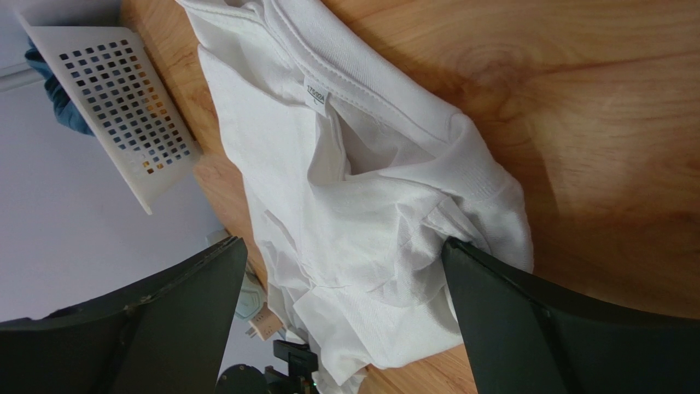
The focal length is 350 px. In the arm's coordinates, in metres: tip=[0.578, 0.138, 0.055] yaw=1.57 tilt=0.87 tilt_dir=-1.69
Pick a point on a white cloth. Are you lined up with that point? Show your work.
White cloth: at (375, 178)
Going straight down, the gripper lands at: (359, 225)
Offset right in the image ≈ 0.004 m
Offset up in the image ≈ 0.027 m
Image right, in the arm's axes = (cos(yaw), sin(yaw)) = (cos(1.57), sin(1.57)) = (0.001, 1.000)
Image up, in the arm's axes = (-sin(yaw), cos(yaw)) = (-1.000, 0.001)
Move = offset right × image right + offset up × image up = 0.004 × (0.001, 1.000) + 0.027 × (-1.000, 0.001) = (-0.027, 0.004) m
Target = tip + move = (0.578, 0.138) + (-0.027, 0.004) = (0.551, 0.142) m
Distance to move = √((-0.027)² + 0.004²) = 0.027 m
Lined up (within 0.02 m)? 0.027 ≥ 0.02, so no
